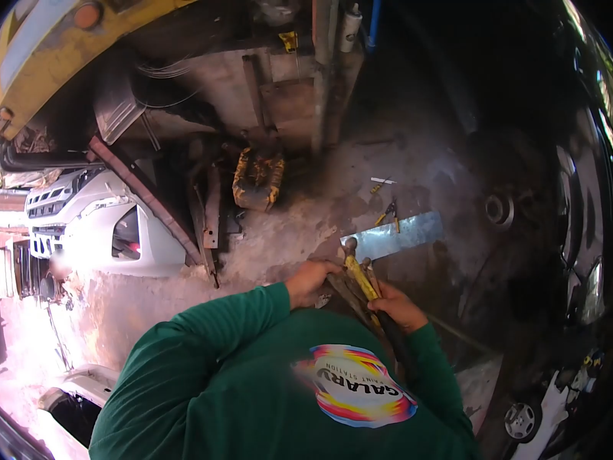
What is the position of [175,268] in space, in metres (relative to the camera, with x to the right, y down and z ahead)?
(-0.801, 0.237, 1.270)

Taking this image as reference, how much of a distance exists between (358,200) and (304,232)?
0.41 meters

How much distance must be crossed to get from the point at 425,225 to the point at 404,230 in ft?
0.52

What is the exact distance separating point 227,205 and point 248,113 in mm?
579

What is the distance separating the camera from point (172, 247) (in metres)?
1.16

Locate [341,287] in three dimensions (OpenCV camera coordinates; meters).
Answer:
(0.074, 0.121, 0.485)

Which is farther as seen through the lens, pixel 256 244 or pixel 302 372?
pixel 256 244

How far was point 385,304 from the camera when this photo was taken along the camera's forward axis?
46.1 centimetres

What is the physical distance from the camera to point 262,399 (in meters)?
0.17

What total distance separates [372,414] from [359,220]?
133.4 cm

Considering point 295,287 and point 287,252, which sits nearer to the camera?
point 295,287

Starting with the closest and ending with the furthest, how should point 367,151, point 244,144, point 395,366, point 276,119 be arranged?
1. point 395,366
2. point 276,119
3. point 244,144
4. point 367,151

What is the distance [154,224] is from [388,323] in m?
1.16

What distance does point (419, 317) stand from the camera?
1.391ft

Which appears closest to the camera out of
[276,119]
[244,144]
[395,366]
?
[395,366]

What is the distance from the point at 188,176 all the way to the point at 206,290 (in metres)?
0.73

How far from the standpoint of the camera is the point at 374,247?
1.47 meters

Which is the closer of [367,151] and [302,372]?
[302,372]

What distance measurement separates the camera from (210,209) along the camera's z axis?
124.1cm

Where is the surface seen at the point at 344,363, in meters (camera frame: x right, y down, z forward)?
(0.056, 0.191, 0.297)

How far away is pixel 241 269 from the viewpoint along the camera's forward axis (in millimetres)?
1446

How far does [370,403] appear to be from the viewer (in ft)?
0.70

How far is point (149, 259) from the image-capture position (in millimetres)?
1040
